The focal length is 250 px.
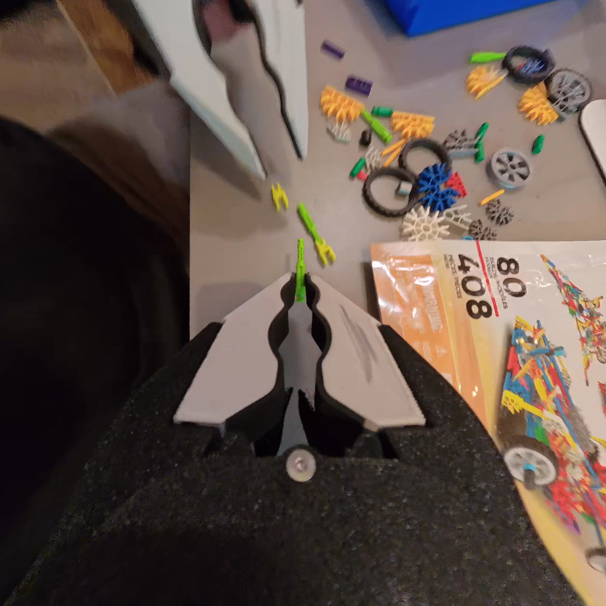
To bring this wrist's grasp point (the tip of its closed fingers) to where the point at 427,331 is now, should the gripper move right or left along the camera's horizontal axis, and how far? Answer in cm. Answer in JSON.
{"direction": "right", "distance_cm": 8.1}

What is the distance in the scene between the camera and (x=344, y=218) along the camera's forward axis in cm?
20.3

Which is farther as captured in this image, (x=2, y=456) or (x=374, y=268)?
(x=374, y=268)

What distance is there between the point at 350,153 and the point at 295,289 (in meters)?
0.149

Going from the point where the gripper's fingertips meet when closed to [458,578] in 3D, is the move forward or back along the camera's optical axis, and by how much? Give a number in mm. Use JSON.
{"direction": "back", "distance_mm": 114}

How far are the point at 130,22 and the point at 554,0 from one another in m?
0.443

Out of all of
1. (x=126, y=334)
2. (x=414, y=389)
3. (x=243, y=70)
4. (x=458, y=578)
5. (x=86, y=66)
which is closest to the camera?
(x=458, y=578)

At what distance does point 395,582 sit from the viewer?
3.8 cm

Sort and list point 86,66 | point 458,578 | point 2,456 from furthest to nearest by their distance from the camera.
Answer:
point 86,66 > point 2,456 > point 458,578

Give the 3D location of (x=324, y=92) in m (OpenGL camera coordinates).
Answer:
(0.019, 0.183, -0.222)

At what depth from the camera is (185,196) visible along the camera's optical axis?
308 mm

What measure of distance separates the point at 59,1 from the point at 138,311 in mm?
715

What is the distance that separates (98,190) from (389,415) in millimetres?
243

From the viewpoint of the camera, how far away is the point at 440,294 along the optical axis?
0.174 m

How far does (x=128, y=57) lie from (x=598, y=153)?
82.1 cm

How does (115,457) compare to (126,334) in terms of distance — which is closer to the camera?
(115,457)

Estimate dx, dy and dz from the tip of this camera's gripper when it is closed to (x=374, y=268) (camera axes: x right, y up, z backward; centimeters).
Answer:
(5.0, 1.0, -2.8)

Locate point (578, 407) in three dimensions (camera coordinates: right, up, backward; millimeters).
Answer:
(191, -72, -176)

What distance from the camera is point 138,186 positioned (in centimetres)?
29.2

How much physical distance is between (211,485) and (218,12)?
240 mm

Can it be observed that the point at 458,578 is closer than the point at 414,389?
Yes

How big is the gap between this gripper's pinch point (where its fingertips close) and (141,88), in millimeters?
371

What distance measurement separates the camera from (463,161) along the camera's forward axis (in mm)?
224

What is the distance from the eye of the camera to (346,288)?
0.190 meters

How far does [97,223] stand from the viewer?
17.4 cm

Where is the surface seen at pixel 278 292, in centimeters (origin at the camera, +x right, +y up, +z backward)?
(-1.1, 0.5, -11.5)

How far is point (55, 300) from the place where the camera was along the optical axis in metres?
0.133
